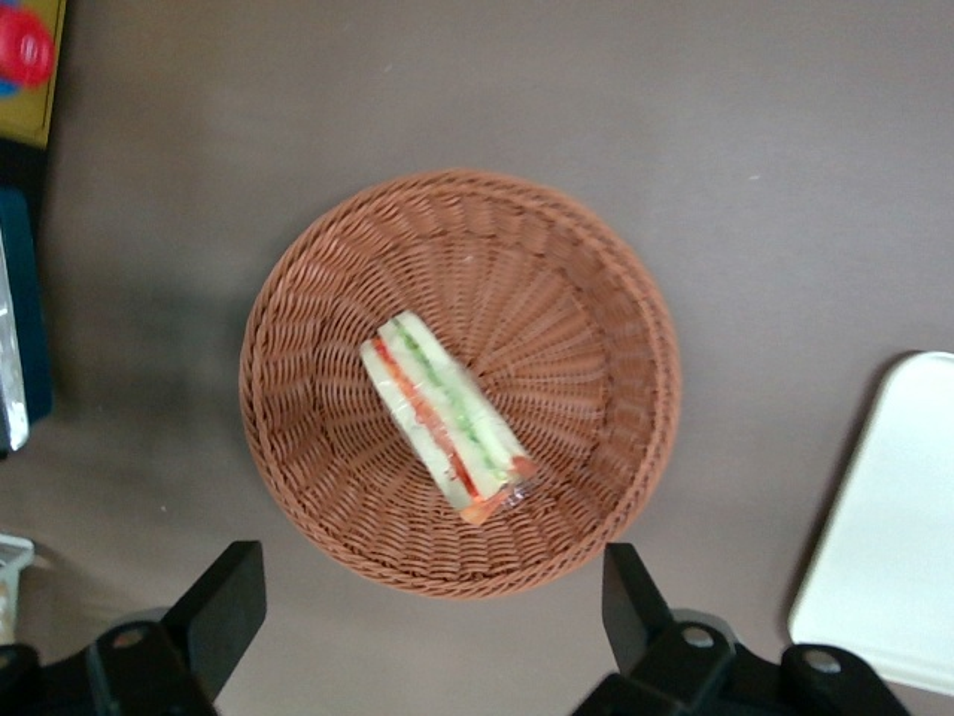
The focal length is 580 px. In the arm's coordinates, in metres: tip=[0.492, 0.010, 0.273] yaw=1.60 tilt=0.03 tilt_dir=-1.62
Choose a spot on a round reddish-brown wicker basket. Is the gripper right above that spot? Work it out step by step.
Round reddish-brown wicker basket: at (580, 300)
Spot straight below the gripper: (467, 401)
Offset right in the picture ≈ 0.079 m
Offset up in the picture ≈ 0.056 m
Picture right, in the arm's axes = (cos(yaw), sin(yaw)) = (cos(1.60), sin(1.60)) = (-0.029, 1.000)
Picture up, in the arm's axes = (-sin(yaw), cos(yaw)) = (-1.000, -0.029)
Move = offset right × picture right + offset up × picture up = 0.079 × (-0.029, 1.000) + 0.056 × (-1.000, -0.029) = (-0.058, 0.077) m
Target = tip + move = (0.492, 0.010) + (-0.058, 0.077) = (0.434, 0.087) m
Distance to move = √((-0.058)² + 0.077²) = 0.096 m
Lined up (within 0.02 m)? 0.096 ≥ 0.02, so no
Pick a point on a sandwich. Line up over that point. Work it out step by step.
Sandwich: at (444, 419)
Spot straight below the gripper: (467, 401)
Offset right in the picture ≈ -0.013 m
Offset up in the picture ≈ -0.010 m
Picture right, in the arm's axes = (cos(yaw), sin(yaw)) = (cos(1.60), sin(1.60)) = (-0.029, 1.000)
Picture up, in the arm's axes = (-sin(yaw), cos(yaw)) = (-1.000, -0.029)
Move = offset right × picture right + offset up × picture up = -0.013 × (-0.029, 1.000) + (-0.010) × (-1.000, -0.029) = (0.010, -0.013) m
Target = tip + move = (0.492, 0.010) + (0.010, -0.013) = (0.502, -0.003) m
Distance to move = √(0.010² + (-0.013)²) = 0.016 m
Lined up to begin with (within 0.02 m)? 0.016 < 0.02, so yes
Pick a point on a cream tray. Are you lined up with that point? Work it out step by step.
Cream tray: at (895, 522)
Spot straight below the gripper: (467, 401)
Offset right in the picture ≈ 0.329 m
Offset up in the picture ≈ -0.122 m
Picture right, in the arm's axes = (cos(yaw), sin(yaw)) = (cos(1.60), sin(1.60)) = (-0.029, 1.000)
Picture up, in the arm's axes = (-sin(yaw), cos(yaw)) = (-1.000, -0.029)
Move = offset right × picture right + offset up × picture up = 0.329 × (-0.029, 1.000) + (-0.122) × (-1.000, -0.029) = (0.112, 0.333) m
Target = tip + move = (0.492, 0.010) + (0.112, 0.333) = (0.604, 0.343) m
Distance to move = √(0.112² + 0.333²) = 0.351 m
Lined up (within 0.02 m)? 0.351 ≥ 0.02, so no
